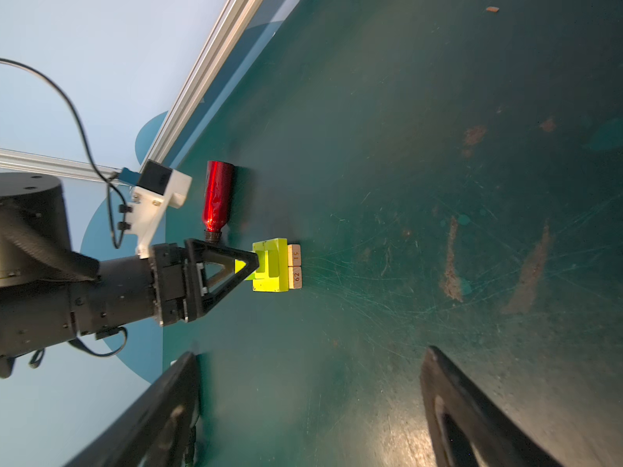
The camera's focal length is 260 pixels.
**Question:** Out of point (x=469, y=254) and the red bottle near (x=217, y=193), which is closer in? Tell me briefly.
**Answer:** That would be point (x=469, y=254).

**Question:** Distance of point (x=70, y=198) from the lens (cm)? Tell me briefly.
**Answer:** It's roughly 69.4 centimetres from the lens.

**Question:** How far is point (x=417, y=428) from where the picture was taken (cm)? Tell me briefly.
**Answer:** 22.1 centimetres or so.

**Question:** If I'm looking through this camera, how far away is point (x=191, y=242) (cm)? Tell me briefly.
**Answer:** The camera is 23.3 centimetres from point (x=191, y=242).

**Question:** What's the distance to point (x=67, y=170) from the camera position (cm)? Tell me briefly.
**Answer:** Looks like 68.0 centimetres.

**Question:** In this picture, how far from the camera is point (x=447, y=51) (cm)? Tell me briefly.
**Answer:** About 21.0 centimetres from the camera.

